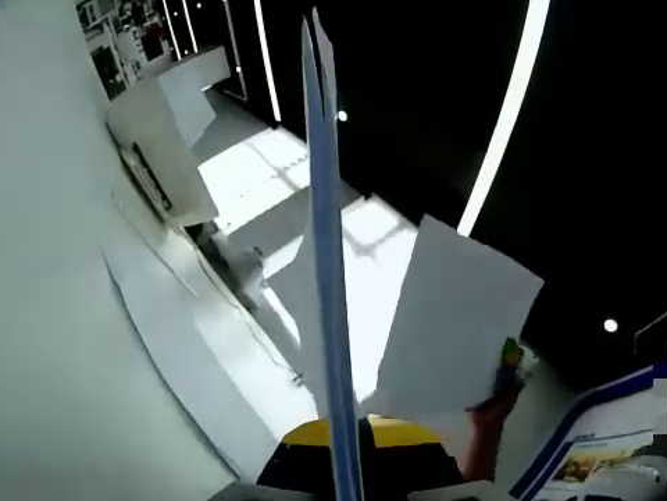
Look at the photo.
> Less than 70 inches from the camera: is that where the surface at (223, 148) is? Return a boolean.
False
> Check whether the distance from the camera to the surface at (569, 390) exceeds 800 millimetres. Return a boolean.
True
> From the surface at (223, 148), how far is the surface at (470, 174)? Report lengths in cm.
They're about 369.1 centimetres apart.
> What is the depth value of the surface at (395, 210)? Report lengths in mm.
Close to 3494 millimetres.
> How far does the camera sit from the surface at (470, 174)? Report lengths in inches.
Close to 101.5 inches.
